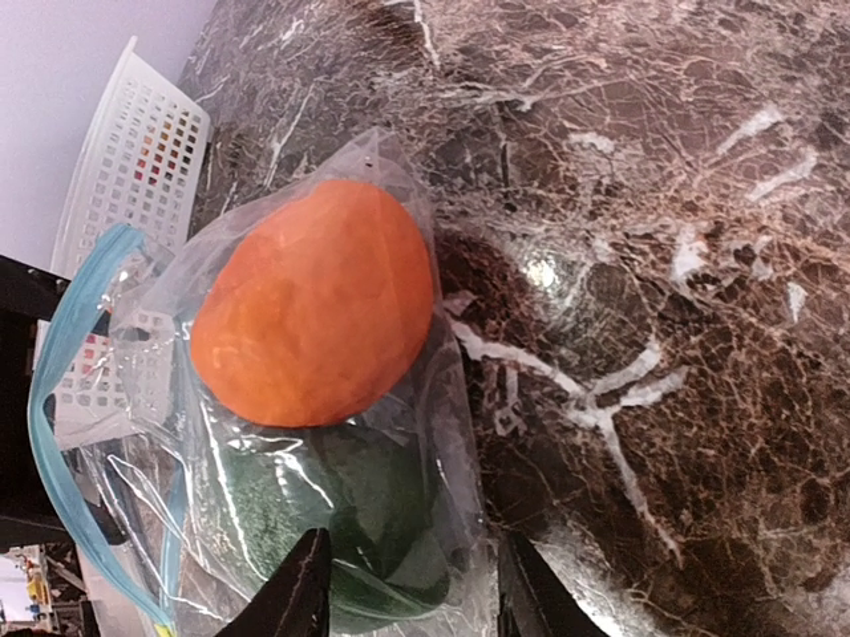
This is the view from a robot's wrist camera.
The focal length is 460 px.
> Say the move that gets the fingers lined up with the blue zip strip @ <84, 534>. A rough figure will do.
Left 130 millimeters, down 47 millimeters
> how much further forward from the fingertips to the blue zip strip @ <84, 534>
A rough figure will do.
21 millimeters
